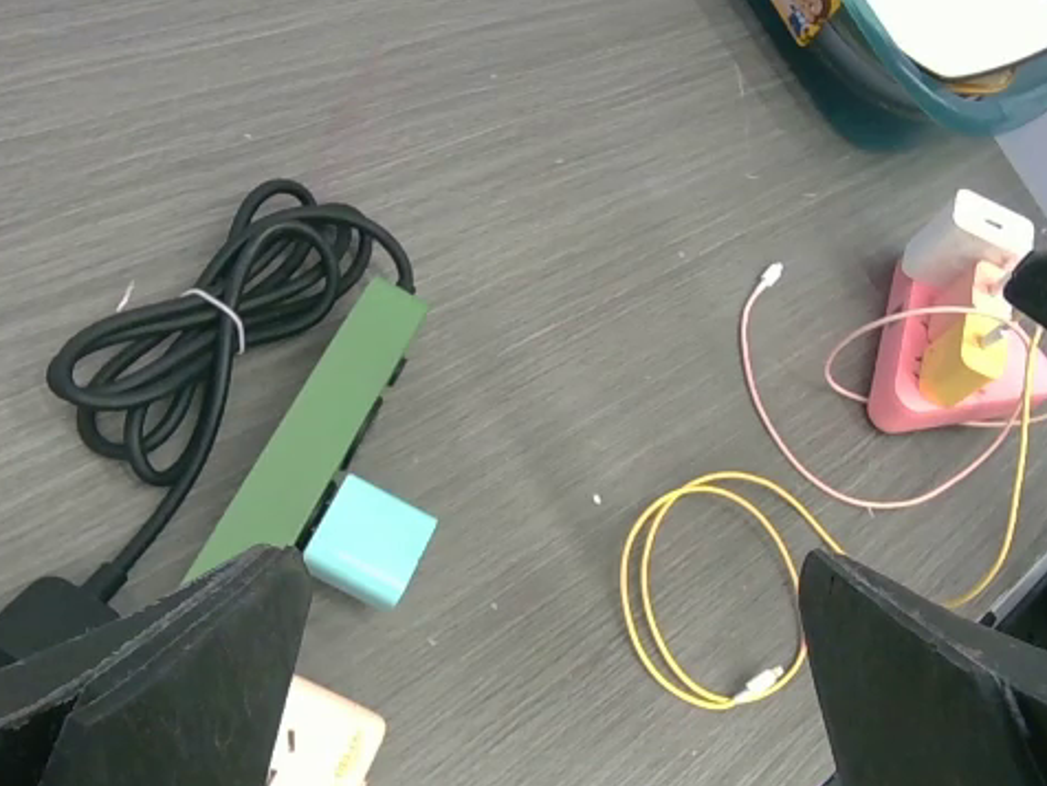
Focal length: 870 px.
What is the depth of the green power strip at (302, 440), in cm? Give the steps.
Real size ≈ 2.9 cm
Edges: (280, 426), (344, 466)
Size in the image = √((344 − 280)² + (466 − 426)²) = 75 px
Distance from the camera = focal length × real size / size in the image = 870 × 2.9 / 75 = 33.6 cm
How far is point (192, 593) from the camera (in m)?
0.12
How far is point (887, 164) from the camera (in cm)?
64.4
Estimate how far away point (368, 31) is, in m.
0.48
